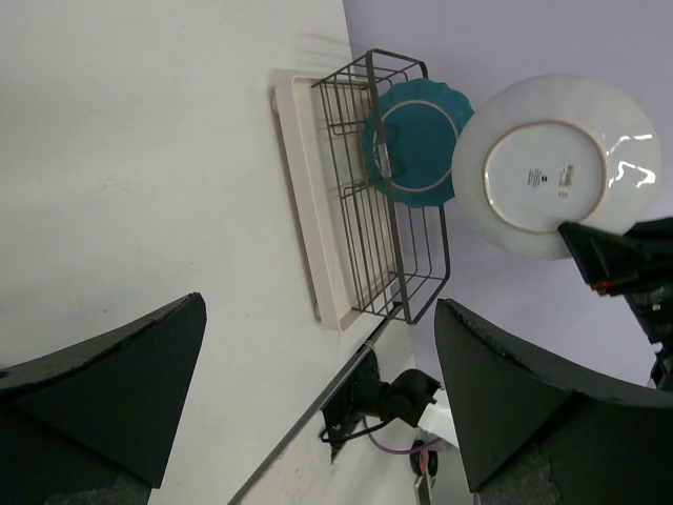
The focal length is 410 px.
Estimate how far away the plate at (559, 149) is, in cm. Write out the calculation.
Physical span ≈ 16.9 cm
Edge pixels: (521, 82), (580, 223)
Span in the image = √((580 - 521)² + (223 - 82)²) = 153 px
Distance from the camera = focal length · physical span / span in the image = 410 · 16.9 / 153 = 45.3 cm
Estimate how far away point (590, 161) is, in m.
0.425
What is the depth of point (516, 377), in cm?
8.3
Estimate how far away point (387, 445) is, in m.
0.892
